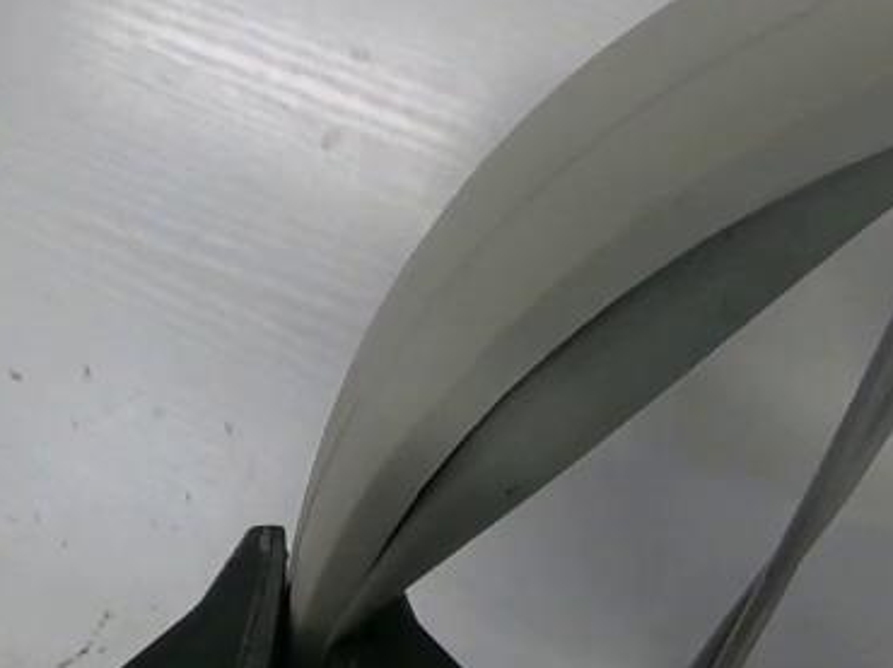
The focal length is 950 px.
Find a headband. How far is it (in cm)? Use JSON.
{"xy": [674, 129], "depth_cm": 8.5}
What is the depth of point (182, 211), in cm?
29.7
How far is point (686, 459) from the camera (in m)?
0.297
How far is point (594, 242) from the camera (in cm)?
8.5
